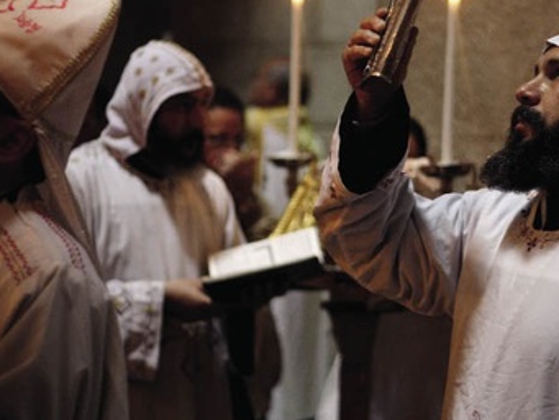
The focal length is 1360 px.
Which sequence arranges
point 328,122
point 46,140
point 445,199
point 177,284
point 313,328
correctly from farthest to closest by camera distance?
point 328,122
point 313,328
point 177,284
point 445,199
point 46,140

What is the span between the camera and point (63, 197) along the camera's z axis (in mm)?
2956

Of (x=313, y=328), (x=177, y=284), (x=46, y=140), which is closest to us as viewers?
(x=46, y=140)

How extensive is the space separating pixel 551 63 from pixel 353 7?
633cm

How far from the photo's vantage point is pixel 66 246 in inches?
112

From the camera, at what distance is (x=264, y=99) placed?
8.91 meters

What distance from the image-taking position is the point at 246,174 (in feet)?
20.8

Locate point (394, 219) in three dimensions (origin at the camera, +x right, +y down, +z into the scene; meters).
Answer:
(0.29, 0.02, 3.39)

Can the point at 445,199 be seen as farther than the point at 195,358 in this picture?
No

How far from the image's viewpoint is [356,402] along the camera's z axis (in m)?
4.49

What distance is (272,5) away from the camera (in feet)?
32.0

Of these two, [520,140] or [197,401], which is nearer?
[520,140]

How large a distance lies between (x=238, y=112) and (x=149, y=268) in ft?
8.29

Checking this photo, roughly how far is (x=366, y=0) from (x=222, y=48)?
1.12 m

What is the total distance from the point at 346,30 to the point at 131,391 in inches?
207

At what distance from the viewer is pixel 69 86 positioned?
292 cm

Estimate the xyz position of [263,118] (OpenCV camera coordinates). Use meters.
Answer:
(-0.10, -0.58, 8.78)

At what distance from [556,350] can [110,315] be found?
39.3 inches

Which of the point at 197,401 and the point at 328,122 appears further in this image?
the point at 328,122

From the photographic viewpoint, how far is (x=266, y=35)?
9796 millimetres

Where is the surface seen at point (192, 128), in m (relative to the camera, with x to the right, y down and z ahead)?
(-0.33, -0.31, 5.24)

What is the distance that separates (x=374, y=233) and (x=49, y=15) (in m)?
0.96

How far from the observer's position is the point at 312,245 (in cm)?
432
